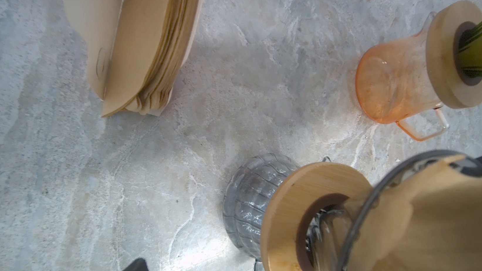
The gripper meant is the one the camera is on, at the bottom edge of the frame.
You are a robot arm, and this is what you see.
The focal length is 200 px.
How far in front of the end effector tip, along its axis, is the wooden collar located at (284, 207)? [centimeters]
That'd be 3.7 cm.
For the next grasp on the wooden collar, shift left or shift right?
Right for the wooden collar.
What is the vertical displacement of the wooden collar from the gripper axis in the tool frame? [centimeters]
Estimate: 0.3 cm up.
